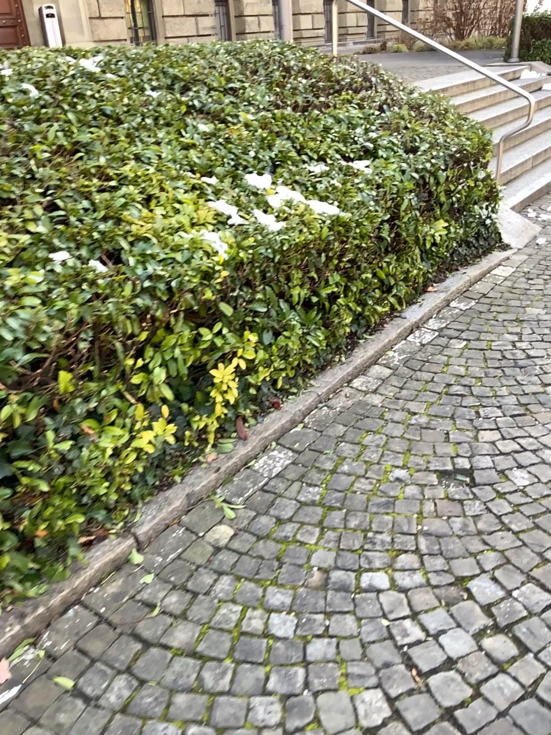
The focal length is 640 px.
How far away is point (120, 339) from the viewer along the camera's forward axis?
7.32 feet

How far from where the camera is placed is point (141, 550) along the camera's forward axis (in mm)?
2189

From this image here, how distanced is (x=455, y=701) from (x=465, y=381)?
5.83 ft

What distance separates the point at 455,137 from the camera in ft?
14.6

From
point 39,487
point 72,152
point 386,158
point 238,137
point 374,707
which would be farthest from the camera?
point 386,158

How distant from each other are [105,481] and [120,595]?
0.39 m

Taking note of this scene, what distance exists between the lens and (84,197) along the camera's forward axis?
243cm

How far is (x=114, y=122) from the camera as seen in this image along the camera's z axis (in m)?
2.92

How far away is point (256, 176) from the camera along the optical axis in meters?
3.11

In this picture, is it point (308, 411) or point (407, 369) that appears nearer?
point (308, 411)

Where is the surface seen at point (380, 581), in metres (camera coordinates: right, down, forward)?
(0.33, 0.68, 2.02)

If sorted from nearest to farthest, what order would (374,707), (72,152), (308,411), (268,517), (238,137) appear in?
(374,707)
(268,517)
(72,152)
(308,411)
(238,137)

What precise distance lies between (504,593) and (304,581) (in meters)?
0.61

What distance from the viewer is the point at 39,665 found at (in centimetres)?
183

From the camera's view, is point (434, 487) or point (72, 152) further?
point (72, 152)

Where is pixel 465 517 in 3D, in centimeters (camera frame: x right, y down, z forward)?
(67, 53, 226)

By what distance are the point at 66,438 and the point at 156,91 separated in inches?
83.1

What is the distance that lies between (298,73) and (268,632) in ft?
12.3

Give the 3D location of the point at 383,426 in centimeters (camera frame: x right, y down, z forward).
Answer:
(48, 27, 284)

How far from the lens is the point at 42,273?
207 cm

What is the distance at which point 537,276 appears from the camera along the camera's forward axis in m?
4.30

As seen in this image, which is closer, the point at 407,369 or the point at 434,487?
the point at 434,487

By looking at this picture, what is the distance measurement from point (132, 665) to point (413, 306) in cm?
284
